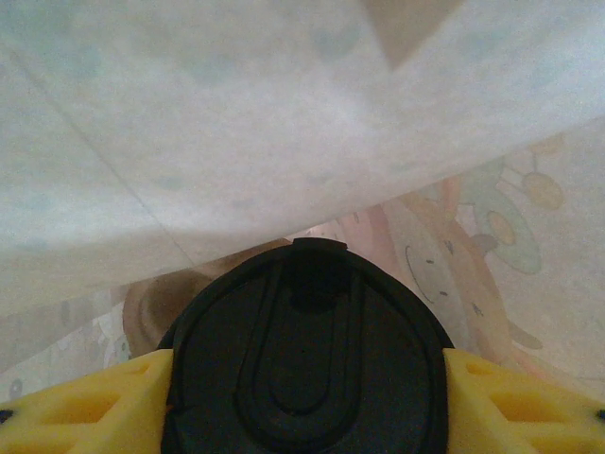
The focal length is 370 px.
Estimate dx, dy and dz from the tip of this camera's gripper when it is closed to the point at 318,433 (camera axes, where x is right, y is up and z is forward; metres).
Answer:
(0.003, -0.007, -0.015)

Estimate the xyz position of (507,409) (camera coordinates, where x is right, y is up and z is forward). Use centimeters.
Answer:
(3.9, -3.4, 7.0)

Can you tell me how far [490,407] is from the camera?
65mm

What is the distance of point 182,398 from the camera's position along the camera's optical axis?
0.266 ft

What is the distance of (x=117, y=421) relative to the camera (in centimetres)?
6.3

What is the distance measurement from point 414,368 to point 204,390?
0.047 meters

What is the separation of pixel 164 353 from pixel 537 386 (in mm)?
81

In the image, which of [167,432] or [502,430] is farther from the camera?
[167,432]

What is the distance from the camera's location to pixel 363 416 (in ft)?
0.263

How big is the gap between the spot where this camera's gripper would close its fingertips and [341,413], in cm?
1.6

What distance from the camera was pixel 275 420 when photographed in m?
0.079

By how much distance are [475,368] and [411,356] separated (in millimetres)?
14

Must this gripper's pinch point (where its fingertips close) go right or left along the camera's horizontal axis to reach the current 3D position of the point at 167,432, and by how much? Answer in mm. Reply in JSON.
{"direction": "left", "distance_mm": 30}

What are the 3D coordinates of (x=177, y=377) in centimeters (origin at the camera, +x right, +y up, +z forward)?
(-2.9, -3.4, 8.6)

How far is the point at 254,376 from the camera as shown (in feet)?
0.274

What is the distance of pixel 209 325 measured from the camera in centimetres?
8.8

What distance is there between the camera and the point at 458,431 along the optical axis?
75 mm

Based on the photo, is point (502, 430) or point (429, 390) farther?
point (429, 390)

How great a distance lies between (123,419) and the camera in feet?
0.210

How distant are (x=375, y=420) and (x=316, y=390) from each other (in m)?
0.014

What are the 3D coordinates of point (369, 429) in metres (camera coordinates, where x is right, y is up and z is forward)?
(0.014, -0.043, 0.079)

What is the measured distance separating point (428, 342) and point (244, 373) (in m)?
0.043
